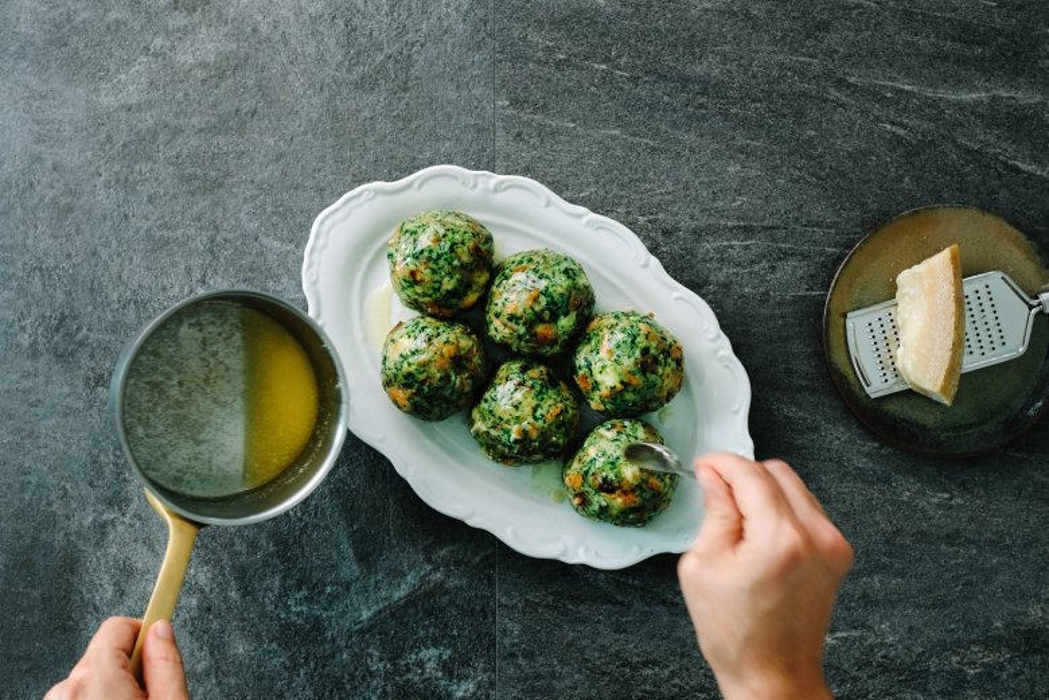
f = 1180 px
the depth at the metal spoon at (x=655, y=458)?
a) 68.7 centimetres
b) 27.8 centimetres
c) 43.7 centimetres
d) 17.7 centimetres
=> a
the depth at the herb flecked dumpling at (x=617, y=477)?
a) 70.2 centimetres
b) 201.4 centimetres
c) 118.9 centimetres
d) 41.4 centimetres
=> a
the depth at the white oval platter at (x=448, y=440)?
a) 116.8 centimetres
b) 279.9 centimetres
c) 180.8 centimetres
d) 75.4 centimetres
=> d
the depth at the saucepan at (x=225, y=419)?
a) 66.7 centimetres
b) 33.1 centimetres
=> a
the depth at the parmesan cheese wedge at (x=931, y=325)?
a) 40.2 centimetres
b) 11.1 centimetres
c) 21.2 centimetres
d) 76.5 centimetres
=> d
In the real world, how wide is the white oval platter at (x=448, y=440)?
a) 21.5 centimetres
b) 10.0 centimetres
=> a
